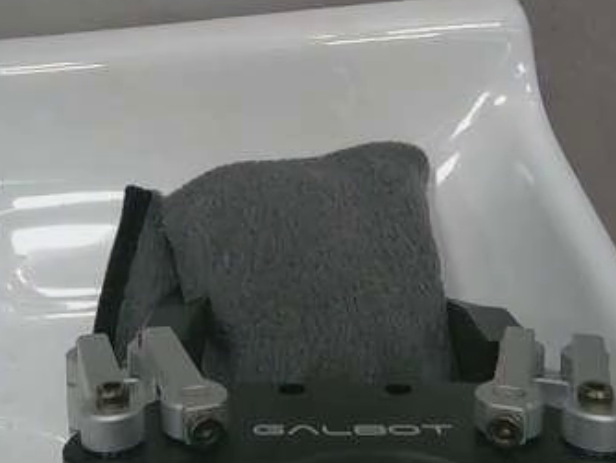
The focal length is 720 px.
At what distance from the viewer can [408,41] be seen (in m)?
0.256

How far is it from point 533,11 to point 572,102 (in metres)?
0.051

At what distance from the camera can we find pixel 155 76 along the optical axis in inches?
9.98

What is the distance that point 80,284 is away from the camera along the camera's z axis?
26.1 centimetres

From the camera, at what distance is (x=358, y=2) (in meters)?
0.264

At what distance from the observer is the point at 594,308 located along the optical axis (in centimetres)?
19.8

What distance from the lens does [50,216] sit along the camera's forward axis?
26.8cm

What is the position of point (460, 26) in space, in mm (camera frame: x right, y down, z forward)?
(55, -75, 257)

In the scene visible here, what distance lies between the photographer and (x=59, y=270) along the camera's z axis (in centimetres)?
26.3

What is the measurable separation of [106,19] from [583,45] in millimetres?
188

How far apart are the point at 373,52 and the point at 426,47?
1.9cm

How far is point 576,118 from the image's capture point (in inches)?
12.34

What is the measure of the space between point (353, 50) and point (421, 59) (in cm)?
2.5

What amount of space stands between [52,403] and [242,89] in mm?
124

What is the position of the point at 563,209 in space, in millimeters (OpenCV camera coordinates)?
(78, -7, 221)

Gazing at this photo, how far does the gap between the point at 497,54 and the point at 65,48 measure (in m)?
0.157

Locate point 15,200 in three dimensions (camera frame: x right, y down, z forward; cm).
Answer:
(-11.1, -1.2, 26.9)

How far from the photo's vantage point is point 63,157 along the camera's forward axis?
10.28 inches
